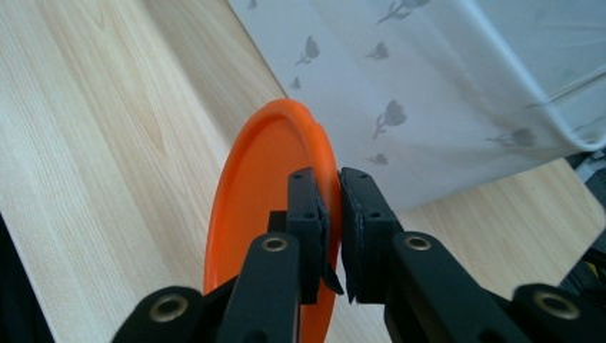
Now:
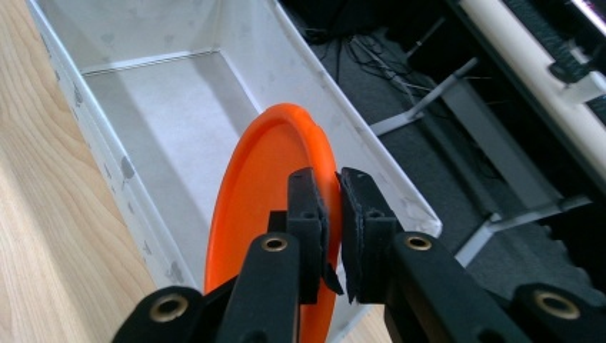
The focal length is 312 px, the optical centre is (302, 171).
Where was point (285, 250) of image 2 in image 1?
on the gripper
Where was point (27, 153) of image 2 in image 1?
out of view
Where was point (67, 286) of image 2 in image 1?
[210, 114]
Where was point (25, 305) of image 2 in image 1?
[172, 126]
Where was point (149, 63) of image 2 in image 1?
out of view
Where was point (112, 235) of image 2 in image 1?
[247, 68]
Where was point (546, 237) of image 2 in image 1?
out of view
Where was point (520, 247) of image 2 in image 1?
out of view
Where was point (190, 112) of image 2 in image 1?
out of view
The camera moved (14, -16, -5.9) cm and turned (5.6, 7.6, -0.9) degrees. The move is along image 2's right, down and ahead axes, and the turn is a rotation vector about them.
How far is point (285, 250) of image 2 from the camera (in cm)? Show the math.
Match in image 1: it moves with the camera, so can't triangulate
Depth ~ 7.0 cm
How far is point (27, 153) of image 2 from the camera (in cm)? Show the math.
Match in image 1: out of view, so can't triangulate
Depth ~ 39.3 cm
